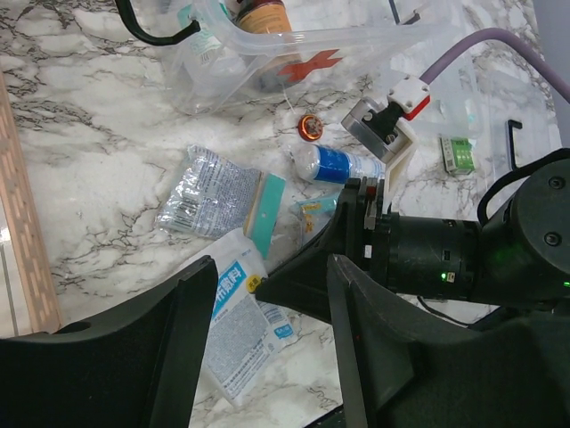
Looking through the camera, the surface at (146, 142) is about 27.1 cm away.
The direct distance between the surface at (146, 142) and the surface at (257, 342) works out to 18.3 cm.
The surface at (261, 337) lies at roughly 28.9 cm from the camera.
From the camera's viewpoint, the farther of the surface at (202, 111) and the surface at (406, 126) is the surface at (202, 111).
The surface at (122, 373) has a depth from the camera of 6.4 cm.
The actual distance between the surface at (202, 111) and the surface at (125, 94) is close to 6.0 cm.
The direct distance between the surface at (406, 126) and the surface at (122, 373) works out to 20.1 cm.
